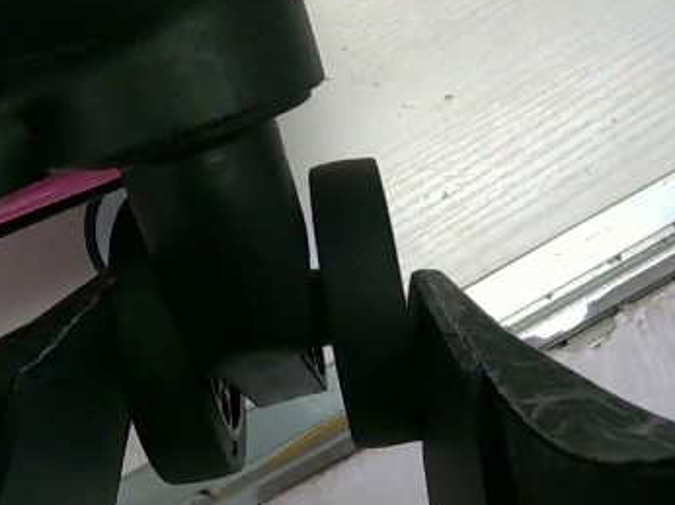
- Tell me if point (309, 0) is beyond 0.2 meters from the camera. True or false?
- true
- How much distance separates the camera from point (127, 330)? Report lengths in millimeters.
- ~127 millimeters
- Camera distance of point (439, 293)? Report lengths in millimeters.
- ~127 millimeters
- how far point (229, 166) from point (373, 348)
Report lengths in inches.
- ~1.5 inches
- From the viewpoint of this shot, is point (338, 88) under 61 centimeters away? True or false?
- true
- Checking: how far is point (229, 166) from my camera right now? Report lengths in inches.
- ~4.5 inches
